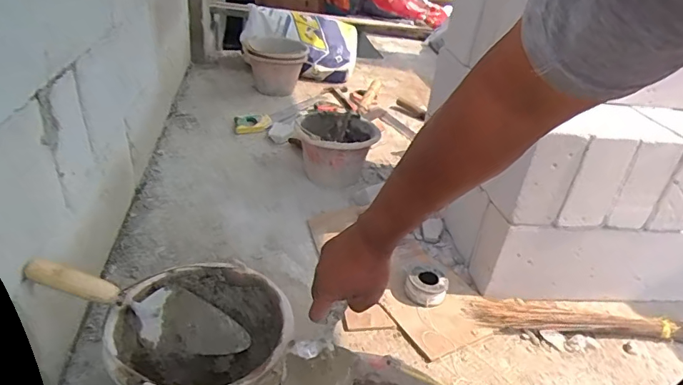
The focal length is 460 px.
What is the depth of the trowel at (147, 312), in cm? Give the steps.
Edge pixels: (27, 278), (236, 322)
Actual span ≈ 31.1 cm
Span in the image = √((236 - 27)² + (322 - 278)²) = 214 px
Depth = focal length · actual span / span in the image = 460 · 31.1 / 214 = 66.9 cm
